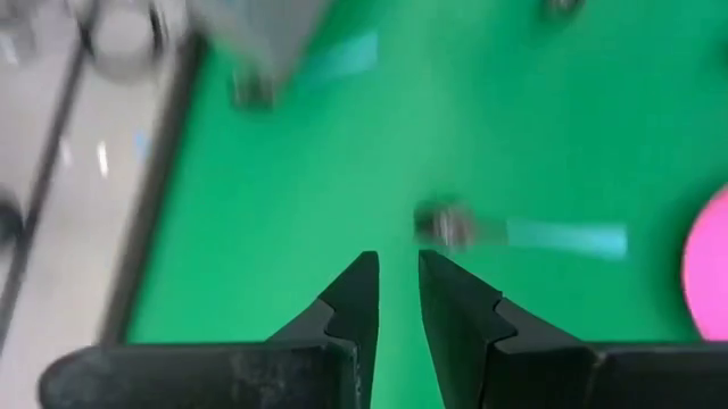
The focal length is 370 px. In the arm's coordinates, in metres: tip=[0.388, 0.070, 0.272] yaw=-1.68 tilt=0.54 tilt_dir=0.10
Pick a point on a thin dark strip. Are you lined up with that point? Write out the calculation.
Thin dark strip: at (120, 308)
Where the gripper would land: (410, 274)
Gap right in the image ~ -0.321 m
Gap up in the image ~ -0.038 m
Image right, in the arm's axes = (cos(yaw), sin(yaw)) = (cos(-1.68), sin(-1.68)) = (-0.109, -0.994)
Image up, in the arm's axes = (-sin(yaw), cos(yaw)) = (0.994, -0.109)
Move = gap right * image right + gap up * image up = -0.321 * (-0.109, -0.994) + (-0.038) * (0.994, -0.109) = (-0.003, 0.323) m
Target = tip + move = (0.388, 0.070) + (-0.003, 0.323) = (0.385, 0.393) m
Length of the move = sqrt((-0.003)**2 + 0.323**2) = 0.323 m
Lined up (within 0.02 m)? 0.323 >= 0.02, so no
